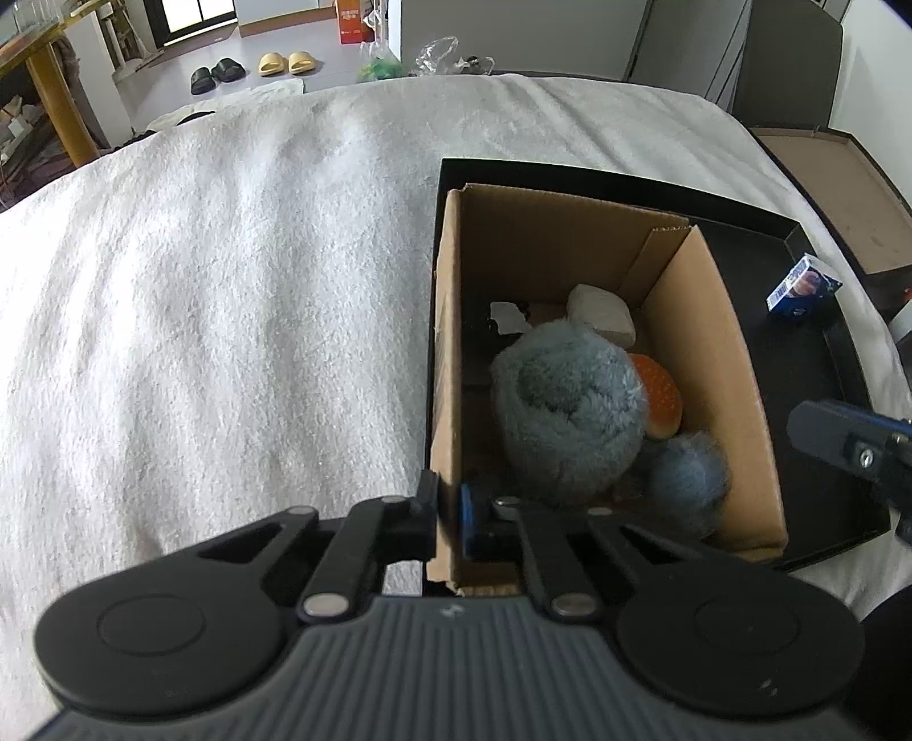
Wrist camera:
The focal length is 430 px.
which nearer the orange bun-like toy or the rolled grey-blue plush: The rolled grey-blue plush.
the rolled grey-blue plush measured width: 7 cm.
the cardboard box observed depth: 20 cm.
